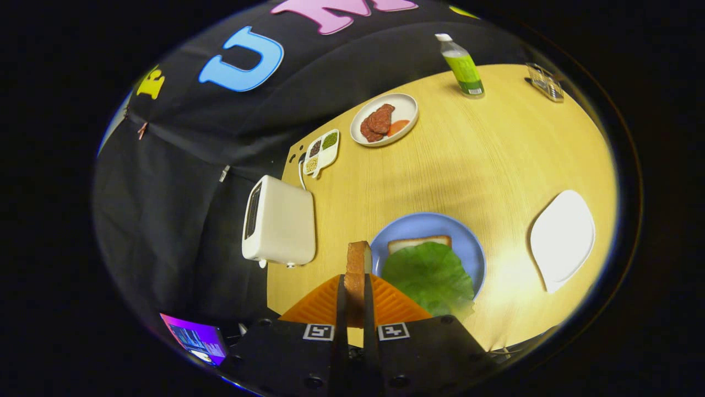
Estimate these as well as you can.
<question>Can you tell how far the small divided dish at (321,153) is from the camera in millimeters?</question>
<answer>549</answer>
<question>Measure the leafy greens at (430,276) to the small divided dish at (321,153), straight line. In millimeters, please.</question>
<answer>498</answer>
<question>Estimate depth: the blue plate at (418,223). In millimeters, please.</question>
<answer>279</answer>
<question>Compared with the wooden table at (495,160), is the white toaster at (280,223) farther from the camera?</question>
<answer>yes</answer>
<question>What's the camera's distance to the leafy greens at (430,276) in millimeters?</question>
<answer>222</answer>
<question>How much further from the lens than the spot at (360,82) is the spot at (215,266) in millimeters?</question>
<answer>210</answer>
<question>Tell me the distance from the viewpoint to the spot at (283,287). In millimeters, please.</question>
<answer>479</answer>
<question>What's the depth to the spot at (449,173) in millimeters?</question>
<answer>288</answer>
